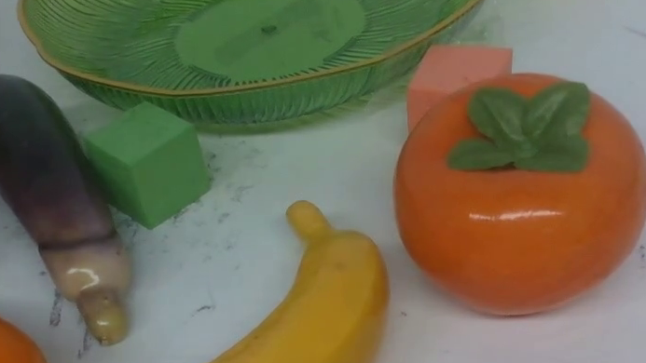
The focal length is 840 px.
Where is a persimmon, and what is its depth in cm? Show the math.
Location: (521, 170)
Edge pixels: (406, 250), (637, 134)
Apparent span = sqrt((637 - 406)^2 + (250 - 134)^2) = 258 px
True span ≈ 8.1 cm
Distance from the camera = focal length * true span / apparent span = 840 * 8.1 / 258 = 26.4 cm
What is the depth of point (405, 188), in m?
0.282
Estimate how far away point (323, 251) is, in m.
0.287
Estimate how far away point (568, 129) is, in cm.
26.4
